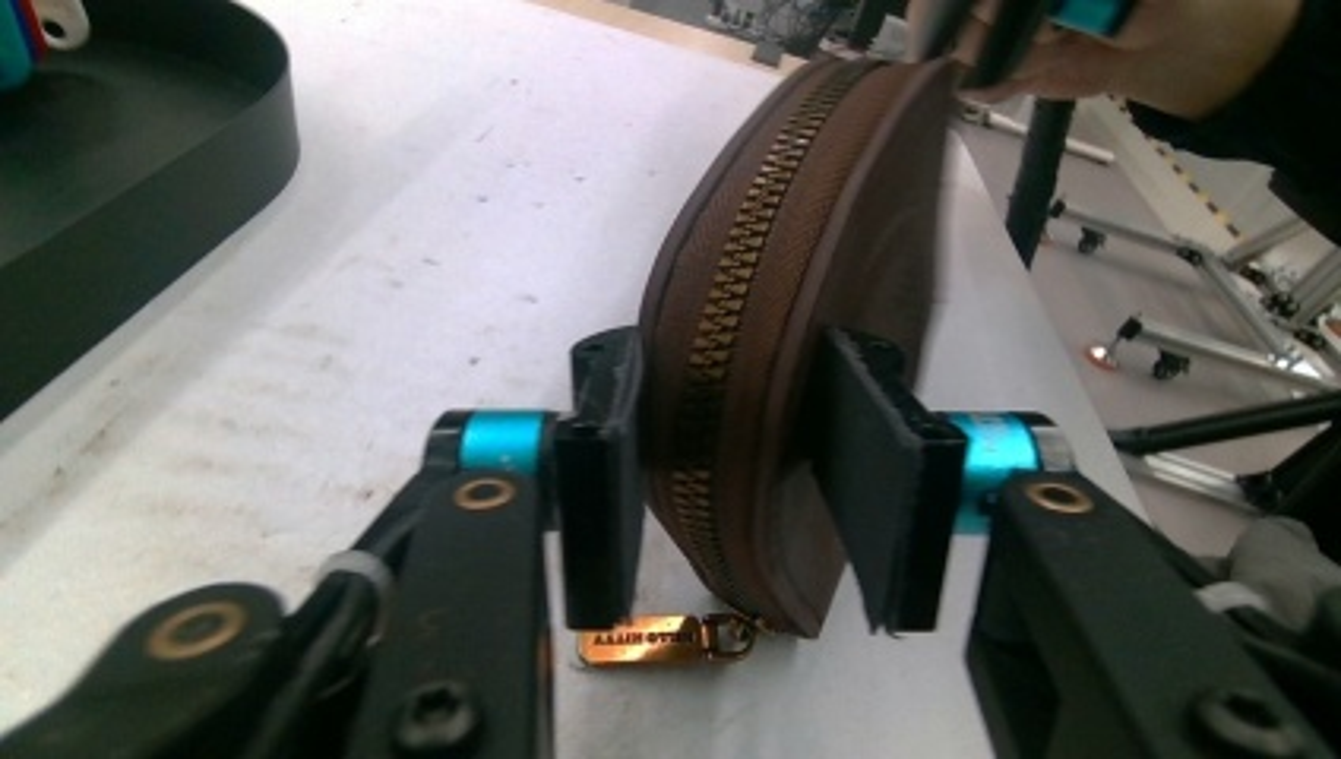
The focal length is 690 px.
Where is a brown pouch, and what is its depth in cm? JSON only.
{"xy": [798, 251], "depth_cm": 9.2}
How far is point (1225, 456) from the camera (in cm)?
138.8
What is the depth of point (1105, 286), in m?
1.86
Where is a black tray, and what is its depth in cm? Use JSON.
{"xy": [147, 121], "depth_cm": 22.3}
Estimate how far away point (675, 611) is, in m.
0.14
